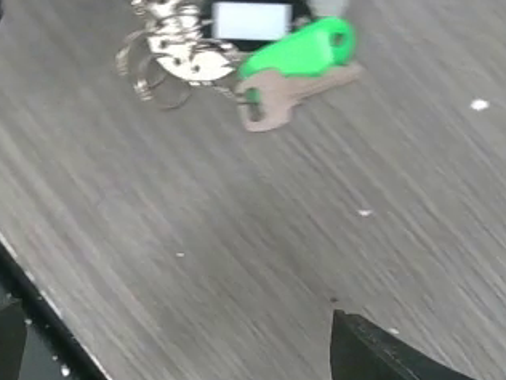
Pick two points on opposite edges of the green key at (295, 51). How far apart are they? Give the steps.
Actual span ≈ 1.8 cm
Edges: (288, 36), (308, 76)
Span in pixels = √((308 - 288)² + (76 - 36)²) = 45 px
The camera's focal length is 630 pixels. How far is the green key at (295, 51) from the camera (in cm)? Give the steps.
Distance from the camera = focal length × actual span / span in pixels = 630 × 1.8 / 45 = 25.2 cm
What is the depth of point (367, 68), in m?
0.253
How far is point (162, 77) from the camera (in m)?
0.262
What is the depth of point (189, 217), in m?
0.262
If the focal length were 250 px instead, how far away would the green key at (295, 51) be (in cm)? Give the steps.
Distance from the camera = focal length × actual span / span in pixels = 250 × 1.8 / 45 = 10.0 cm
